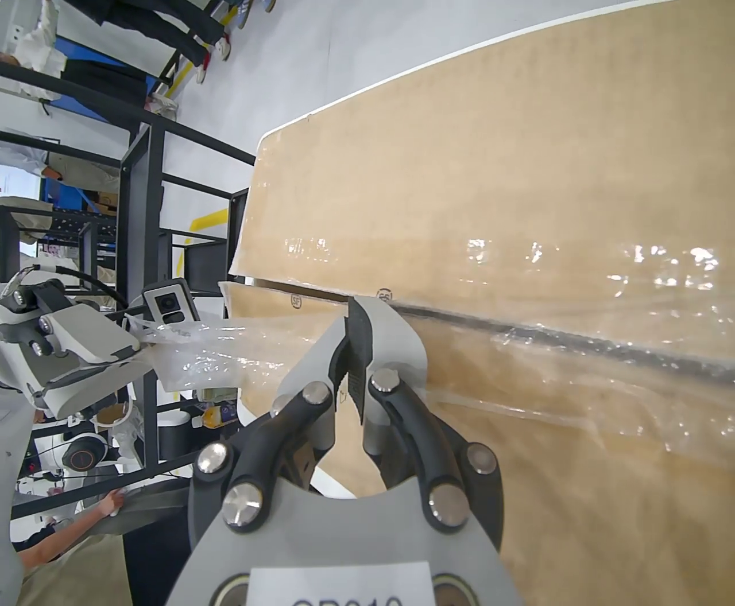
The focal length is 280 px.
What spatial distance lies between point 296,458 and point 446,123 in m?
0.152

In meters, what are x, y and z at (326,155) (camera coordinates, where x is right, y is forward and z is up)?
(-0.023, 0.181, 0.097)

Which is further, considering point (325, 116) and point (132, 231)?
point (132, 231)

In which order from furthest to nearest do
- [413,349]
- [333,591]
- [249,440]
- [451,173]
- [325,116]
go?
[325,116], [451,173], [413,349], [249,440], [333,591]

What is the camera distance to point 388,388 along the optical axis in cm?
8.1

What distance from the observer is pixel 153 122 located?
20.07 inches

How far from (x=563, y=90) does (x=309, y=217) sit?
0.477ft

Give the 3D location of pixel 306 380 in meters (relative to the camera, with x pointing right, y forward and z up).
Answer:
(-0.018, 0.094, -0.027)

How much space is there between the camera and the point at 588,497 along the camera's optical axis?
0.306 feet

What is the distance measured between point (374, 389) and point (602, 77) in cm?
14.0

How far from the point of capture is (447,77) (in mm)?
132

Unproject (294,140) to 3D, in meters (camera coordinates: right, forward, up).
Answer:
(-0.051, 0.205, 0.122)

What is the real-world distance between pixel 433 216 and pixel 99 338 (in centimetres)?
17.3

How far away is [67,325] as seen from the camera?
129 mm

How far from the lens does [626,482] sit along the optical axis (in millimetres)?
86

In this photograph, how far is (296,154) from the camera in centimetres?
20.2

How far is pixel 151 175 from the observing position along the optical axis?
0.519m

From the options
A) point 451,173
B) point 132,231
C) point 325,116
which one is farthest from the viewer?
point 132,231

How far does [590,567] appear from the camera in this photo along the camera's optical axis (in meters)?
0.092

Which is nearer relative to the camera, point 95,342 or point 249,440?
point 249,440

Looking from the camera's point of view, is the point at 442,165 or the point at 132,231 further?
the point at 132,231

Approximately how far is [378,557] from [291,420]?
0.038m

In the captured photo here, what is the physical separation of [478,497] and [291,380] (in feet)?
0.206
